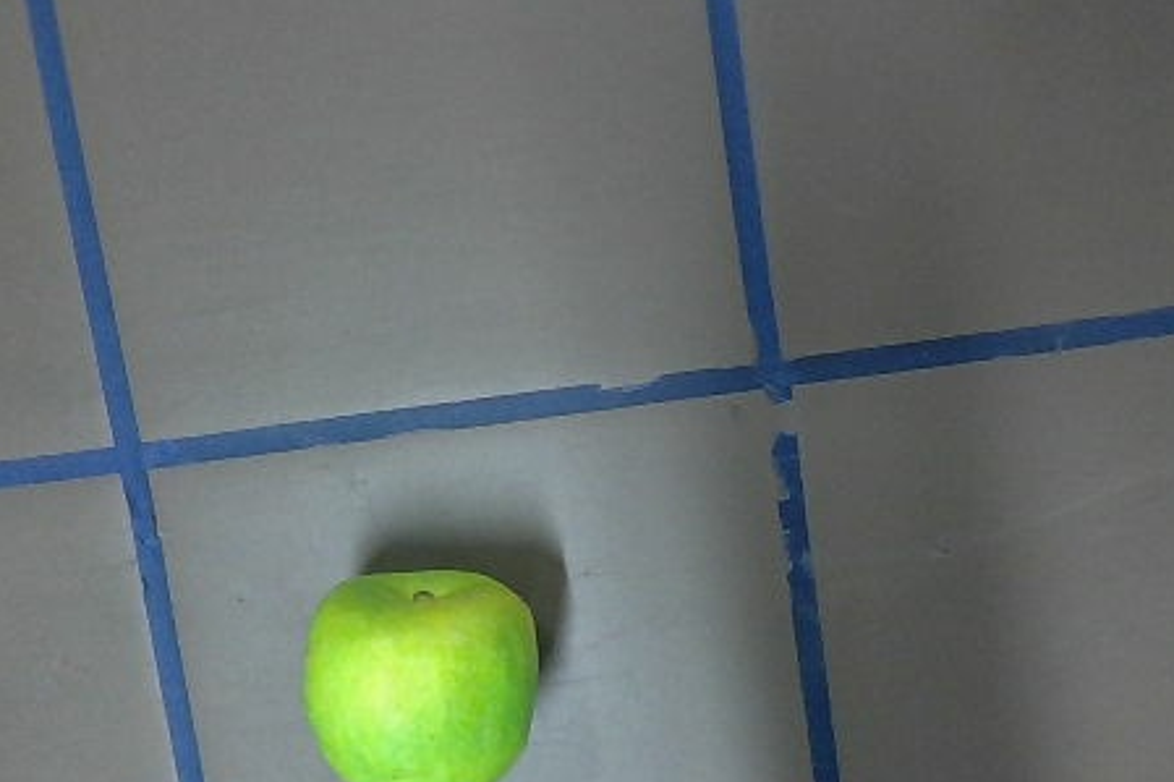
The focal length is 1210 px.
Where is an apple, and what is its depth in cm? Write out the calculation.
Location: (422, 673)
Opposite edges: (307, 686), (534, 686)
Apparent size = 534 − 307 = 227 px
Real size ≈ 7.3 cm
Distance = focal length × real size ÷ apparent size = 1210 × 7.3 ÷ 227 = 38.9 cm
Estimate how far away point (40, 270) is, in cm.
44.0
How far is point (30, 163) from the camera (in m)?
0.435
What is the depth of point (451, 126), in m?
0.430
